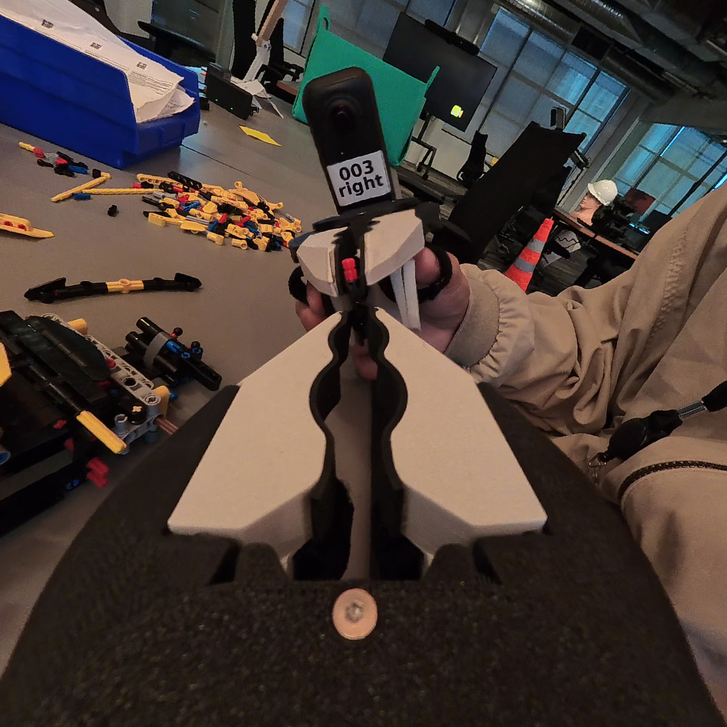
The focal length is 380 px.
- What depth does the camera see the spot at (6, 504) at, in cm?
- That's 15.1 cm.
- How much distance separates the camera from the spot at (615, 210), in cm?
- Approximately 301.7 cm.
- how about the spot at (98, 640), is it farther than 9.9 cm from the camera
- No.
